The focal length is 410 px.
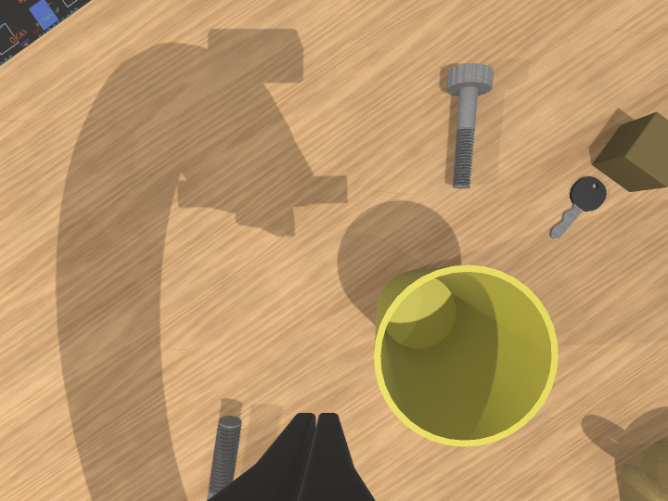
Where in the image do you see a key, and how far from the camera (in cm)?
(581,202), 28.4 cm

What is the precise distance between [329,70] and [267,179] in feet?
0.284

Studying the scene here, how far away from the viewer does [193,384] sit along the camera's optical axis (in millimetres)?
293

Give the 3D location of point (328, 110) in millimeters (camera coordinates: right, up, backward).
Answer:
(-4, 97, -283)

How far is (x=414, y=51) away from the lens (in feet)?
0.923

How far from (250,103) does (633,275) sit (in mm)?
296

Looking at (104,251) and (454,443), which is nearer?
(454,443)

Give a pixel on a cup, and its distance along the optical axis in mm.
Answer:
[463,353], 256 mm

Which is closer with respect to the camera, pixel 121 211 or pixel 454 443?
pixel 454 443

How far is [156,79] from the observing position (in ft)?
0.925

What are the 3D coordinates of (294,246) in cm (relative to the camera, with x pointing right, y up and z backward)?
(-2.8, 0.3, -28.8)

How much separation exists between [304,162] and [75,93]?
166mm

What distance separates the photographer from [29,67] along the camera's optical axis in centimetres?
28.1

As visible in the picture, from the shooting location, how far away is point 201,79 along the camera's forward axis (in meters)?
0.282

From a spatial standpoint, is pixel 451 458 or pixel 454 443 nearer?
pixel 454 443

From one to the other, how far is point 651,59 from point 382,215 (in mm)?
215

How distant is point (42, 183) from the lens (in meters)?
0.285

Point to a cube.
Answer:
(637, 154)

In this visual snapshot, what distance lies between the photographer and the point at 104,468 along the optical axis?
29.6cm

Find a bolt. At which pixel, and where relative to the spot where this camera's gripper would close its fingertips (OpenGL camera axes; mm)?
(224,454), offset (-67, -83, -152)

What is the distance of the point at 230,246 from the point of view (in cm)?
28.8
